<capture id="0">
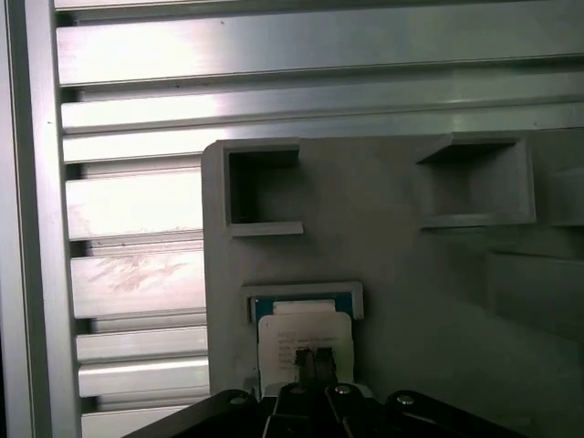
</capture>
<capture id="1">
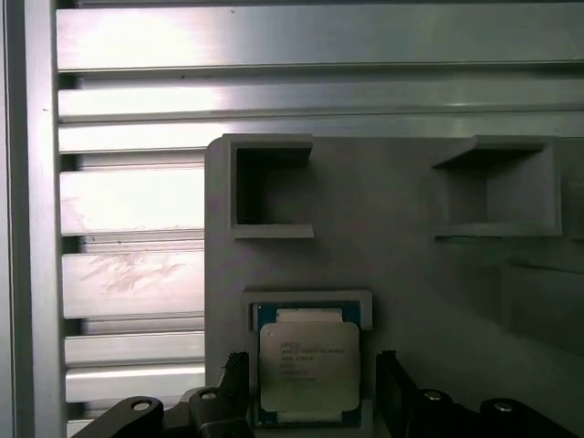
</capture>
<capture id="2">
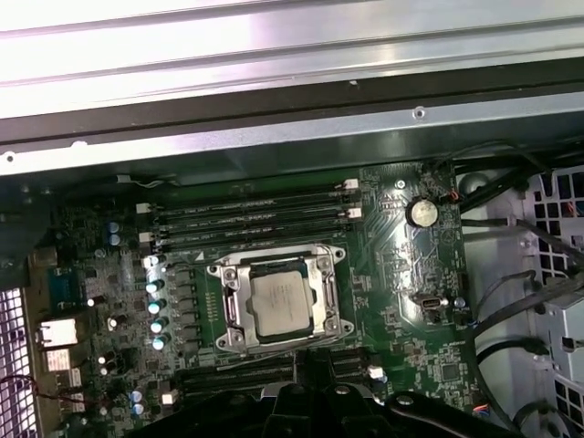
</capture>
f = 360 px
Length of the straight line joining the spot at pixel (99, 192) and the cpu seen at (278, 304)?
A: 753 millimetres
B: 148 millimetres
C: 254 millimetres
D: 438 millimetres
B: 148 millimetres
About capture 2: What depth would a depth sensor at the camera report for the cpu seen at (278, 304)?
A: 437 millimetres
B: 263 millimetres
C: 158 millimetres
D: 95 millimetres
B: 263 millimetres
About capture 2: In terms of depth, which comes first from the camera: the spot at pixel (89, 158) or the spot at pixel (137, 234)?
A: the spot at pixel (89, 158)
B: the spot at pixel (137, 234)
A: the spot at pixel (89, 158)
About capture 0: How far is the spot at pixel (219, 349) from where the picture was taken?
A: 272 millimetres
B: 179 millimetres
B: 179 millimetres
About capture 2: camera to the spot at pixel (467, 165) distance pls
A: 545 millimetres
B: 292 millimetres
B: 292 millimetres
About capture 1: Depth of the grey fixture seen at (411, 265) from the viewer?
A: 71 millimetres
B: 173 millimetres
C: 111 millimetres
B: 173 millimetres
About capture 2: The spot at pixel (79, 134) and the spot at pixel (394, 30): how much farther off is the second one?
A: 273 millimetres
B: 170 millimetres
B: 170 millimetres
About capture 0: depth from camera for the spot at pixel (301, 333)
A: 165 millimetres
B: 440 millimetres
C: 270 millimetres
A: 165 millimetres
